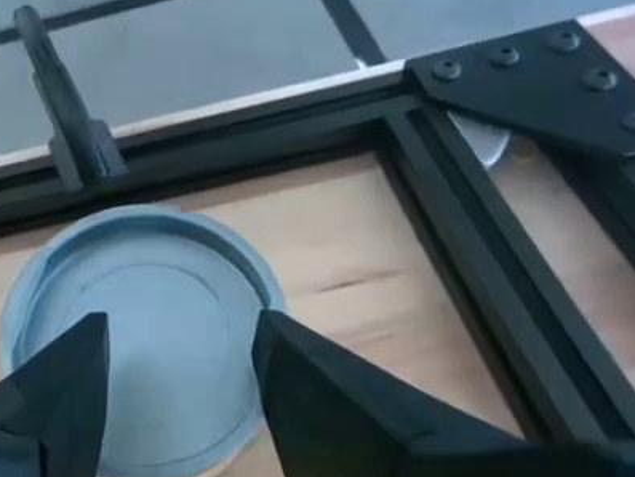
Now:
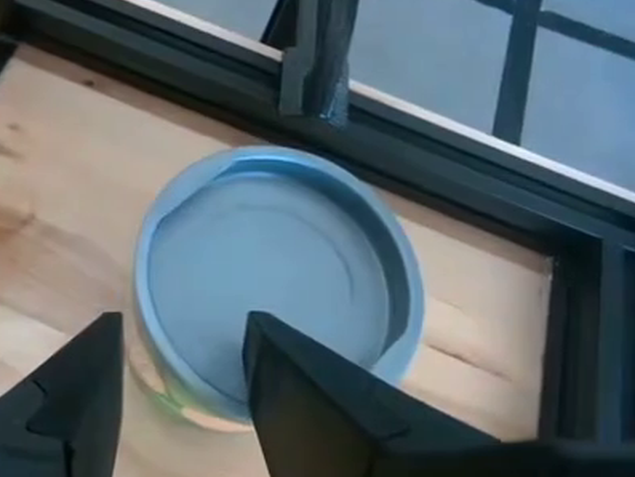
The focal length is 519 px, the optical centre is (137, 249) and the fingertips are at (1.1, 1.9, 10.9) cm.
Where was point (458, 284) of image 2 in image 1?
[307, 223]
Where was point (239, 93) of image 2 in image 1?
[33, 200]
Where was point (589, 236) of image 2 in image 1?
[372, 120]
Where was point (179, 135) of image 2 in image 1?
[14, 260]
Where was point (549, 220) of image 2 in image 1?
[336, 128]
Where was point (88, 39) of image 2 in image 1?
out of view
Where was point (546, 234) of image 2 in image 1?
[351, 138]
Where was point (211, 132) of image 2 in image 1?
[36, 241]
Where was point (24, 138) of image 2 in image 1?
out of view
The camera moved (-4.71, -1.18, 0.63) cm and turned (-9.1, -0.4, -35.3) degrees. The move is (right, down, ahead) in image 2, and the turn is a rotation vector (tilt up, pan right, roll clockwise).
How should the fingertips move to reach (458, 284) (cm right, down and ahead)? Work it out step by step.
Match in image 1: (307, 223)
Lens distortion: small
Without the rotation = (307, 223) rotated by (9.1, 0.4, 35.3) degrees = (320, 250)
Shift in x = 320 - 458 = -138 px
Pixels from centre = 320 - 137 = 183 px
Depth = (focal length * move right - pixels from centre * move ahead) / shift = (519 * (-4.71) - 183 * 0.63) / (-138) = (-2444.49 - 115.29) / (-138) = -2559.78 / (-138) = 18.5 cm
Right of the camera = (x - centre x) * depth / focal length = (458 - 137) * 18.5 / 519 = 11.4 cm
Down from the camera = (y - centre y) * depth / focal length = (284 - 249) * 18.5 / 519 = 1.2 cm
Offset = (right, down, depth) - fingertips = (11.4, 1.2, 18.5) - (1.1, 1.9, 10.9) = (10.3, -0.7, 7.6) cm
Between the fingers? no
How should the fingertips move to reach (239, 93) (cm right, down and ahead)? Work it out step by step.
Match in image 1: (33, 200)
Lens distortion: small
Without the rotation = (33, 200) rotated by (9.1, 0.4, 35.3) degrees = (107, 68)
Shift in x = 107 - 239 = -132 px
Pixels from centre = 107 - 137 = -30 px
Depth = (focal length * move right - pixels from centre * move ahead) / shift = (519 * (-4.71) - (-30) * 0.63) / (-132) = (-2444.49 - (-18.9)) / (-132) = -2425.59 / (-132) = 18.4 cm
Right of the camera = (x - centre x) * depth / focal length = (239 - 137) * 18.4 / 519 = 3.6 cm
Down from the camera = (y - centre y) * depth / focal length = (93 - 249) * 18.4 / 519 = -5.5 cm
Offset = (right, down, depth) - fingertips = (3.6, -5.5, 18.4) - (1.1, 1.9, 10.9) = (2.5, -7.4, 7.5) cm
Between the fingers? no
